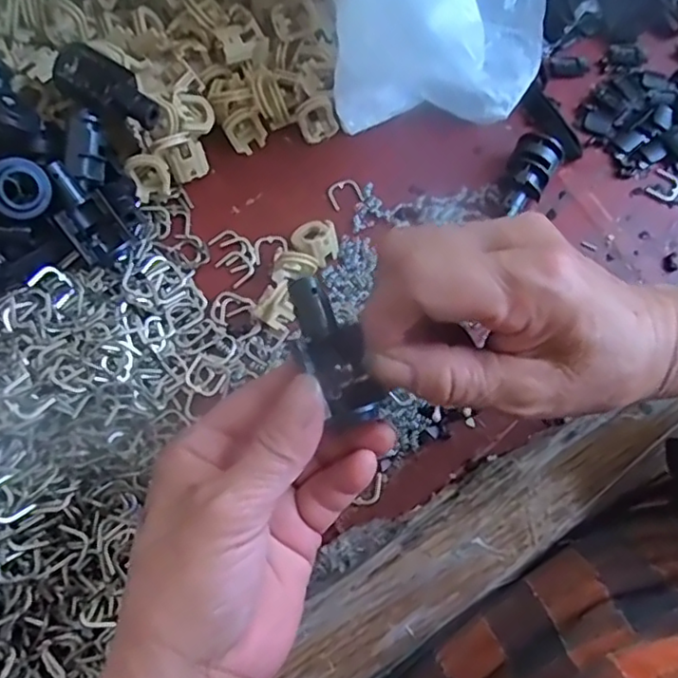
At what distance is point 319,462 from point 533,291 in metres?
0.10

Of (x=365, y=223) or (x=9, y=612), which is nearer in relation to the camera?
(x=9, y=612)

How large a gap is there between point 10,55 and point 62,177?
0.282 ft

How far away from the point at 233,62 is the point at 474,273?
25.0cm

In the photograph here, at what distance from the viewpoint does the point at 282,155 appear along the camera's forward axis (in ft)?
1.20

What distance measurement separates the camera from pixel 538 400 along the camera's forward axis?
0.19 meters

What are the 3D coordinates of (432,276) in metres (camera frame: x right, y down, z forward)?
(0.027, -0.018, 0.176)

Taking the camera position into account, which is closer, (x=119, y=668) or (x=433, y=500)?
(x=119, y=668)

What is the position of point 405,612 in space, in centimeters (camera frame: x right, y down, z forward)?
(3.0, 12.3, 27.5)

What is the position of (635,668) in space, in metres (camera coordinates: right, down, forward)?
(0.073, 0.081, 0.151)

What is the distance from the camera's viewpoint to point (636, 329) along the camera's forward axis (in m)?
0.20

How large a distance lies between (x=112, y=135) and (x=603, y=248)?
0.946 ft

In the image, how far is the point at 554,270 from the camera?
174 mm

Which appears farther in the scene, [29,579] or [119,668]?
[29,579]

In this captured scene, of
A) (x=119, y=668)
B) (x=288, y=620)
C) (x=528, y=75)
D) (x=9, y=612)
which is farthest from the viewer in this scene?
(x=528, y=75)

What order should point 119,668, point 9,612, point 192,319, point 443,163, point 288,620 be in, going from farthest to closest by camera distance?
point 443,163 > point 192,319 > point 9,612 > point 288,620 > point 119,668

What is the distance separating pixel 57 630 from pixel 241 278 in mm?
189

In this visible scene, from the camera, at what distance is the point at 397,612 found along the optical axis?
0.28 m

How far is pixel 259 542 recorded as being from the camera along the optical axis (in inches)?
7.50

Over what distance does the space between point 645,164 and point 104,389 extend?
33.3cm

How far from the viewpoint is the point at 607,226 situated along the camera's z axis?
36.0 centimetres

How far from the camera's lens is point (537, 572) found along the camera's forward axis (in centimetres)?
27.4

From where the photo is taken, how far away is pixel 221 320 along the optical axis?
331 mm
